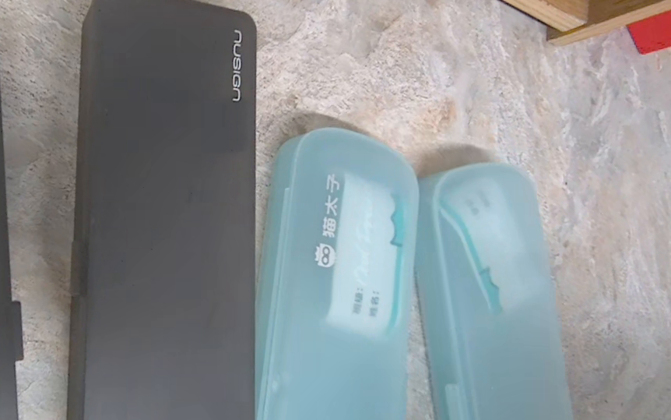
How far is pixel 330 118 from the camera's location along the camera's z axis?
0.265 meters

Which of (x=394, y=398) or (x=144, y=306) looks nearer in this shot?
(x=144, y=306)

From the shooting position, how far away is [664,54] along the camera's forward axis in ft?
1.520

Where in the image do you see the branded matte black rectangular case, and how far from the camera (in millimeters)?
[162, 272], 180 millimeters

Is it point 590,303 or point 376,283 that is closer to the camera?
point 376,283

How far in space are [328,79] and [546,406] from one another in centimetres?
19.7

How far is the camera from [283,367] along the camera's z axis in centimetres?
22.1

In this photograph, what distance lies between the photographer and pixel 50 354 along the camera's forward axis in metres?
0.171

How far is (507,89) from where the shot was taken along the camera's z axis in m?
0.349

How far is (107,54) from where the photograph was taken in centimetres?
17.0

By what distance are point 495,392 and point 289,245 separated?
5.36 inches

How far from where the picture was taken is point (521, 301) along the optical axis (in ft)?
1.045

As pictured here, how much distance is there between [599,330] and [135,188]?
31.3 cm

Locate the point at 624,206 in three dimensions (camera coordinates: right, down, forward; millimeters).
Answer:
(173, -3, 418)

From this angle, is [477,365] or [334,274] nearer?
[334,274]

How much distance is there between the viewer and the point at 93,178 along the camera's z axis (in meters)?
0.166

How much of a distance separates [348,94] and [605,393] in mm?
242

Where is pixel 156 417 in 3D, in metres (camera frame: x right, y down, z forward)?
(-0.062, 0.069, 0.176)
